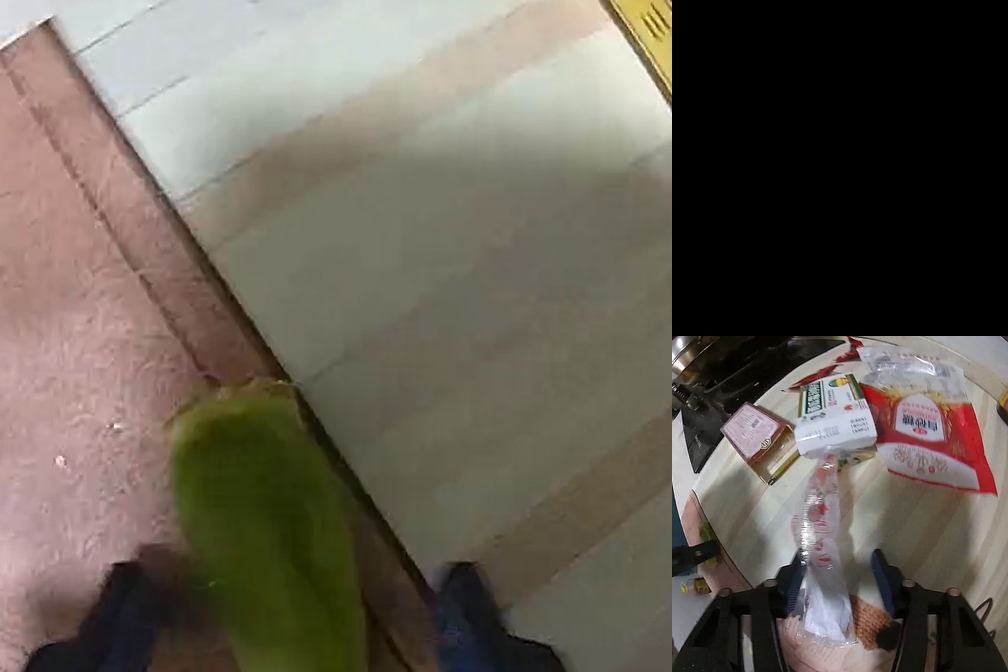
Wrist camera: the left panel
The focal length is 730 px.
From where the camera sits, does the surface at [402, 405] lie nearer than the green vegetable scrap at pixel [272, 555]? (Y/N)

N.

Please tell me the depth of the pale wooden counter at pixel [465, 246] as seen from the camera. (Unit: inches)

Estimated at 5 in.

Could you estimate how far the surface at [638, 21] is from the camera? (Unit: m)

0.13 m, roughly.

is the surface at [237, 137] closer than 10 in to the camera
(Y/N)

Y.

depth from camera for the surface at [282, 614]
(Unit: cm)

I'd estimate 11 cm.

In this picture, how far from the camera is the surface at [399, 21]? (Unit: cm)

The camera is 13 cm from the surface at [399, 21].

